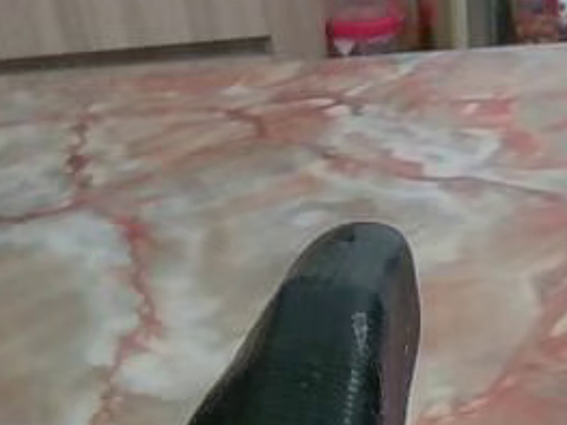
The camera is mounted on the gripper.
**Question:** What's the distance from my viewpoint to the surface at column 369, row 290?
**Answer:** approx. 81 mm

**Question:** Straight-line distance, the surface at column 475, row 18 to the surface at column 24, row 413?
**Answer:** approx. 955 mm

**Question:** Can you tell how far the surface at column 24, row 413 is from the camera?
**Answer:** approx. 421 mm

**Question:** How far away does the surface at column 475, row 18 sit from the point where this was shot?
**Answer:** approx. 1212 mm

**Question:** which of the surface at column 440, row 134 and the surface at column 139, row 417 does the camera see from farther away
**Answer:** the surface at column 440, row 134

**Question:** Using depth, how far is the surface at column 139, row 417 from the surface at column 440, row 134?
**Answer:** approx. 348 mm

